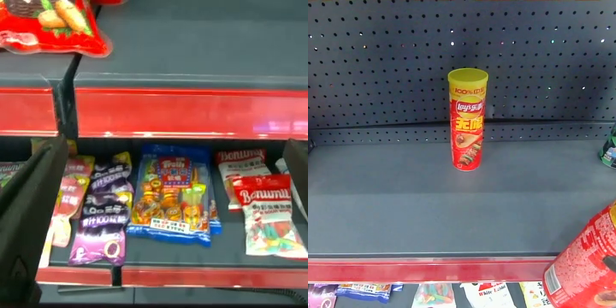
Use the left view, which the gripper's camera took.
Along the camera's viewing axis, the spot at pixel (173, 72) is 8.2 in out.
Of the candy packets near (170, 193) and the spot at pixel (287, 27), the more distant from the viewpoint is the candy packets near (170, 193).
Measured from the camera, the spot at pixel (150, 252) is 17.9 in away.
In this photo, of the spot at pixel (0, 48) and the spot at pixel (127, 87), the more distant one is the spot at pixel (0, 48).
The distance from the camera to the spot at pixel (99, 143) is 23.2 in.
